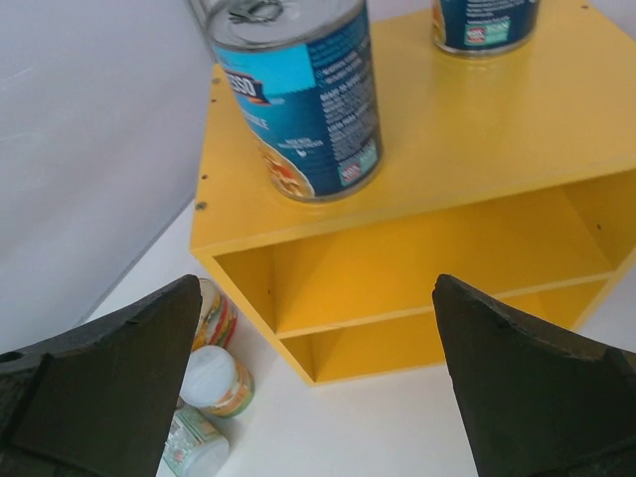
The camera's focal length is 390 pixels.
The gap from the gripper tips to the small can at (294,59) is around four inches.
